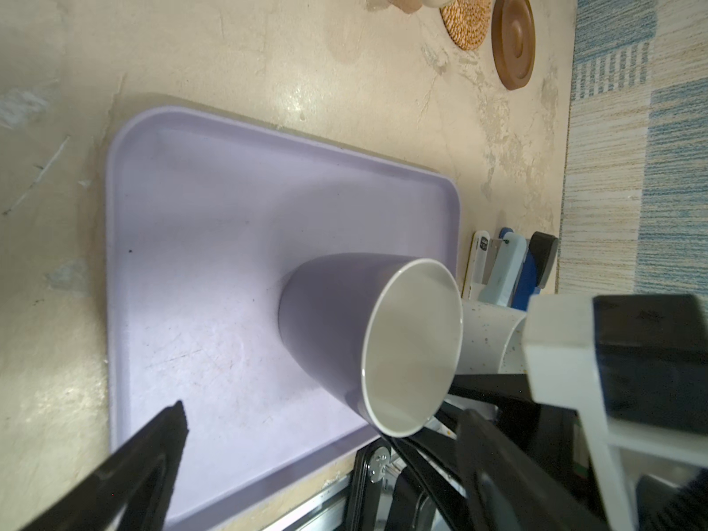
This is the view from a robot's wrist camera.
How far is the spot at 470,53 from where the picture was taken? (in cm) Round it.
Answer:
I'd say 34 centimetres.
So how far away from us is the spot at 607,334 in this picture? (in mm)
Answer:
Roughly 103 millimetres.
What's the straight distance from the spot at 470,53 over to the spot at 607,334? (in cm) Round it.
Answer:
It comes to 34 centimetres.
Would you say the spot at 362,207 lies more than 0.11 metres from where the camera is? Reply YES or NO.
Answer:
YES
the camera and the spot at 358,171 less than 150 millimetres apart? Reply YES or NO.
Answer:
NO
